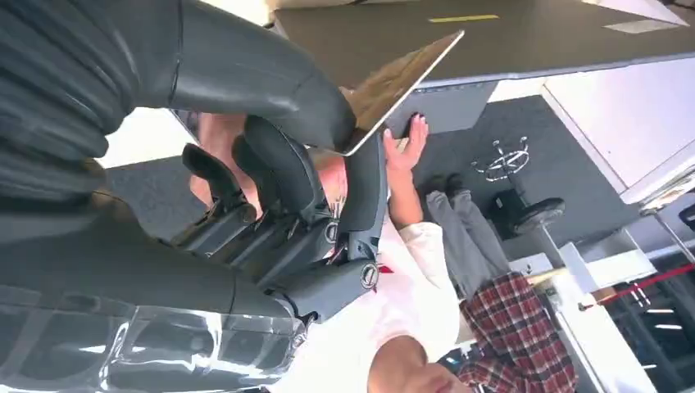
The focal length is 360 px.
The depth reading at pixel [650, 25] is 0.324 m.
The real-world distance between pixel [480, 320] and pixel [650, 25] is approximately 1.831 m.
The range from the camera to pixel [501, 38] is 0.301 m.
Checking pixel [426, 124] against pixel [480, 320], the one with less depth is pixel [426, 124].
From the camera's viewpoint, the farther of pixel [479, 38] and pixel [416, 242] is pixel [416, 242].
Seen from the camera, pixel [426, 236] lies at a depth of 0.879 m.
